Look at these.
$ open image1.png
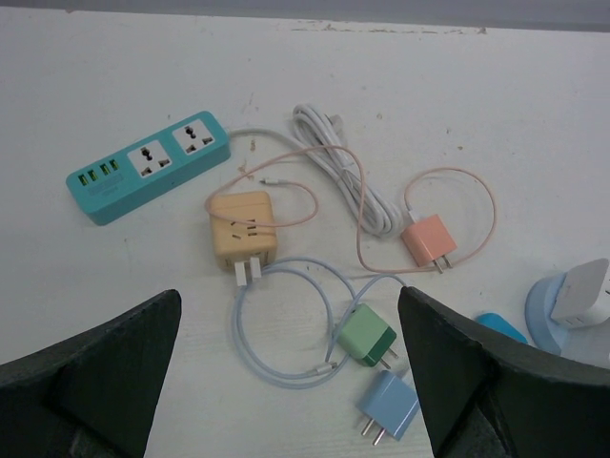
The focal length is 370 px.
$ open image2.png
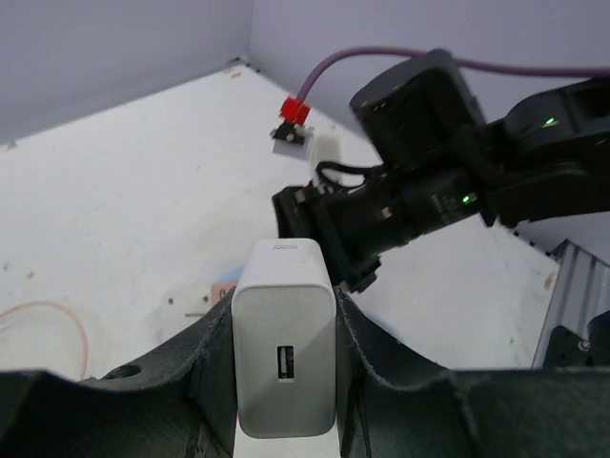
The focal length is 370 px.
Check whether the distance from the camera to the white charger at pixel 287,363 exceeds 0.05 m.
Yes.
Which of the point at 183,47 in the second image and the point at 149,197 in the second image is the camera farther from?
The point at 183,47 in the second image, it's more distant.
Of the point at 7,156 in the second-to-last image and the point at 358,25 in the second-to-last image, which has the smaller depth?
It's the point at 7,156 in the second-to-last image.
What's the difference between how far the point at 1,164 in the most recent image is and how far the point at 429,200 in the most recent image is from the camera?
The point at 1,164 in the most recent image is 0.202 m farther back.
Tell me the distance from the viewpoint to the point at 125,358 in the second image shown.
Estimated at 0.352 m.
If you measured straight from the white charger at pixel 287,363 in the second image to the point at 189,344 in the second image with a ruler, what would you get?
Around 0.034 m.
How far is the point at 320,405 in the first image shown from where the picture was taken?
0.337 m from the camera.
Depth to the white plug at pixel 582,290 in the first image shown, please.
That's 0.340 m.
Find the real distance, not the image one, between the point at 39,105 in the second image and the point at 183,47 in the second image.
Approximately 0.266 m.
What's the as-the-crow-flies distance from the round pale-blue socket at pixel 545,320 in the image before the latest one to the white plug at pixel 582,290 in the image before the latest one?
Best guess: 0.045 m.
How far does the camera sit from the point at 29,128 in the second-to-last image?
That's 0.398 m.
